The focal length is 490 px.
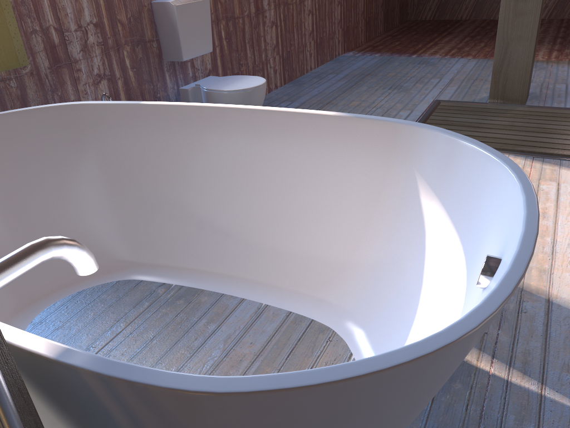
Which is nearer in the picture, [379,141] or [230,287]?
[379,141]

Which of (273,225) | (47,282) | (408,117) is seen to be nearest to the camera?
(273,225)

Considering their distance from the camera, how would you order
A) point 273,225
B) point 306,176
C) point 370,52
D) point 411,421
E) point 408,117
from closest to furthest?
1. point 411,421
2. point 306,176
3. point 273,225
4. point 408,117
5. point 370,52

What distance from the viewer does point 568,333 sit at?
1566 mm

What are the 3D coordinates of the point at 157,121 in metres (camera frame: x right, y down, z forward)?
(-0.49, -0.35, 1.88)

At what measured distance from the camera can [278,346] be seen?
1.60 m

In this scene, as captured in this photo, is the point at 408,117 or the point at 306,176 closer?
the point at 306,176

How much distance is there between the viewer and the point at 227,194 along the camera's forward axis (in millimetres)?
1856

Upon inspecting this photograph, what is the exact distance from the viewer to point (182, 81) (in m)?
3.39

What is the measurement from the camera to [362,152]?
1570mm

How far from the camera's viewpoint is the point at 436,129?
1400 mm

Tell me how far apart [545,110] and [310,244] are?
8.48ft

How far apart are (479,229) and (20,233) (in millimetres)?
1675

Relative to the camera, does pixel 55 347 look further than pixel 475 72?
No

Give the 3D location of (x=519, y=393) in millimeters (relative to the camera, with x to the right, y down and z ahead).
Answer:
(655, 499, 1378)

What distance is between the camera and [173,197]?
1948mm

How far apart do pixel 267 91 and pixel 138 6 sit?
1.63m

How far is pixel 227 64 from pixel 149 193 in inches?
83.9

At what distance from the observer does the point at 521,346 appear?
60.2 inches

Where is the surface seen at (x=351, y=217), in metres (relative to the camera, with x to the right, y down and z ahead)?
(0.22, 0.01, 1.64)

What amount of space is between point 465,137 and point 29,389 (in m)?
1.16

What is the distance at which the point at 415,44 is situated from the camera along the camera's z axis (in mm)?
5989

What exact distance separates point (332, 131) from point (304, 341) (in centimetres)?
69
